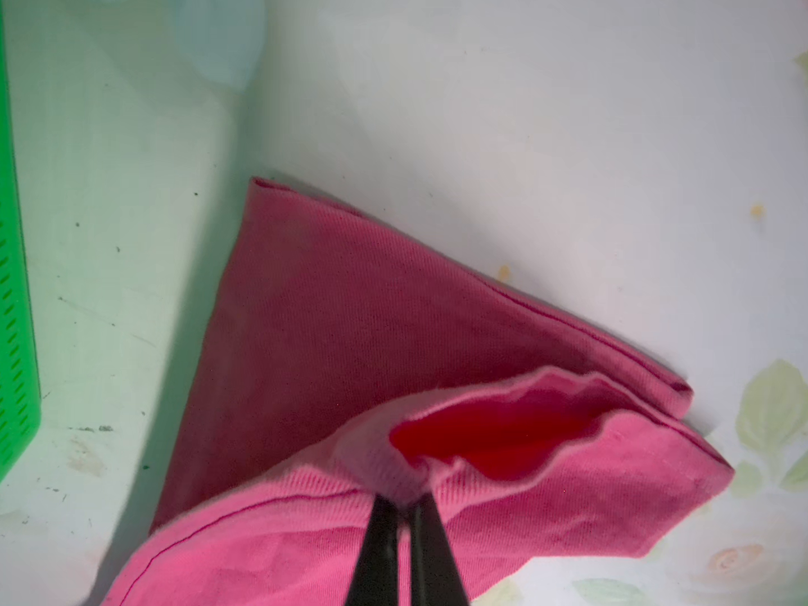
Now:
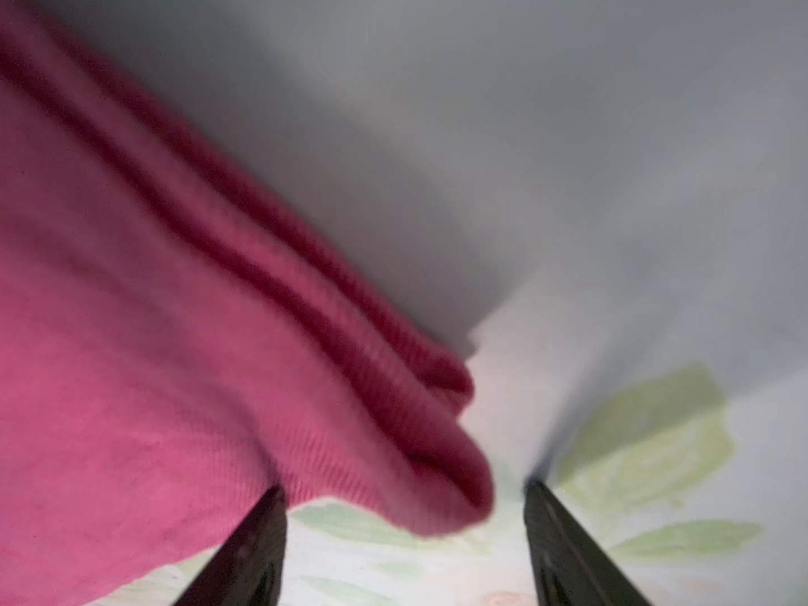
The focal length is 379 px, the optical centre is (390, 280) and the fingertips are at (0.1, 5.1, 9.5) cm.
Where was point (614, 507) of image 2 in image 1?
[773, 446]
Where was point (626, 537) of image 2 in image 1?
[787, 468]
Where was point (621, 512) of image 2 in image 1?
[778, 449]
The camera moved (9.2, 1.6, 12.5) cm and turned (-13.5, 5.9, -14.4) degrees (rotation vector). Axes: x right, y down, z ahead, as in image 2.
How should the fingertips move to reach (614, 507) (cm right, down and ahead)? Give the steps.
In image 1: (773, 446)
Lens distortion: small
With the camera's turn undone = (773, 446) rotated by (13.5, -5.9, 14.4) degrees = (640, 409)
Disparity in y = 409 - 507 = -98 px
Pixels from centre = 409 - 280 = 129 px
Depth = (focal length * move down - pixels from centre * move ahead) / disparity = (379 * 1.6 - 129 * 12.5) / (-98) = (606.4 - 1612.5) / (-98) = -1006.1 / (-98) = 10.3 cm
Right of the camera ≈ 6.1 cm
Down from the camera ≈ 5.8 cm
From the fingertips = (right, down, depth) - fingertips = (6.1, 5.8, 10.3) - (0.1, 5.1, 9.5) = (6.0, 0.7, 0.8) cm
Would the fingertips close on that exact spot? no
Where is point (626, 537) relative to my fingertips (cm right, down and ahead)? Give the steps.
In image 1: (787, 468)
Lens distortion: small
With the camera's turn undone = (787, 468) rotated by (13.5, -5.9, 14.4) degrees = (643, 427)
Disparity in y = 427 - 537 = -110 px
Pixels from centre = 427 - 280 = 147 px
Depth = (focal length * move down - pixels from centre * move ahead) / disparity = (379 * 1.6 - 147 * 12.5) / (-110) = (606.4 - 1837.5) / (-110) = -1231.1 / (-110) = 11.2 cm
Right of the camera ≈ 7.0 cm
Down from the camera ≈ 7.1 cm
From the fingertips = (right, down, depth) - fingertips = (7.0, 7.1, 11.2) - (0.1, 5.1, 9.5) = (6.9, 2.0, 1.7) cm
Would the fingertips close on that exact spot? no
